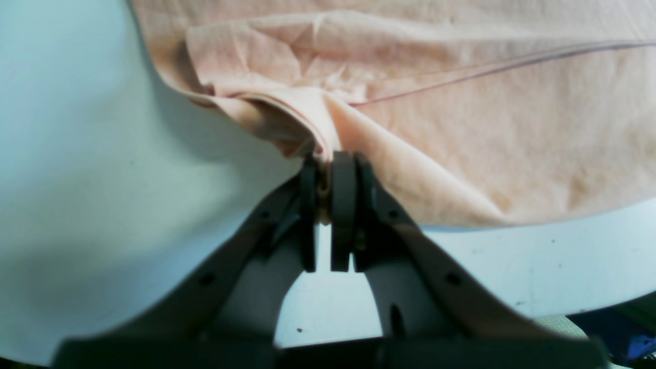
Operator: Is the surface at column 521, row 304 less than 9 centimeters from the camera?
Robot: no
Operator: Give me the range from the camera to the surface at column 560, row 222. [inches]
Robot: around 5.4 inches
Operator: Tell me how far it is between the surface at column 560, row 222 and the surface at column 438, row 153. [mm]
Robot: around 72 millimeters
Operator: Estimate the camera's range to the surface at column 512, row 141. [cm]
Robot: around 13.1 centimeters
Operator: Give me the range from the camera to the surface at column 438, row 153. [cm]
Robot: around 13.1 centimeters
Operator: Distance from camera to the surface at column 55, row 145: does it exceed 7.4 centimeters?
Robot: yes
